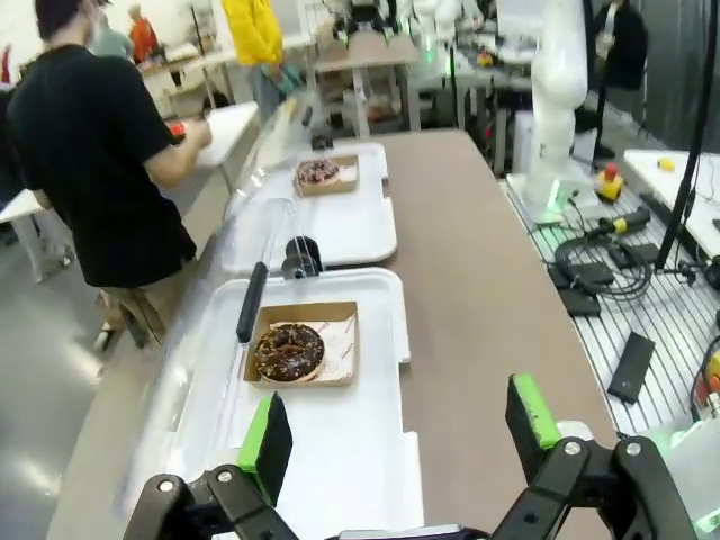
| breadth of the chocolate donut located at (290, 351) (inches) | 3.6 |
